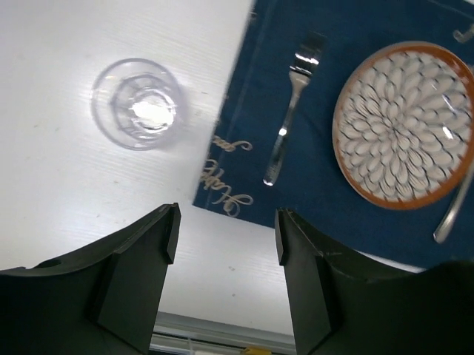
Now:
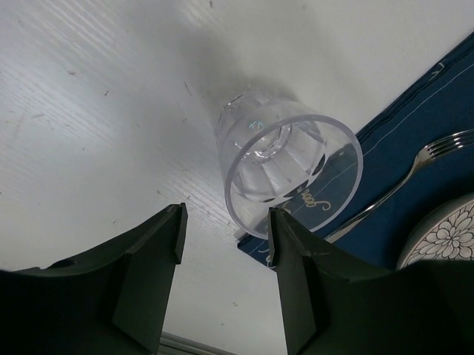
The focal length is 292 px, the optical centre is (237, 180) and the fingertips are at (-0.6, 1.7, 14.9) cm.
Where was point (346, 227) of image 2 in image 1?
[279, 159]
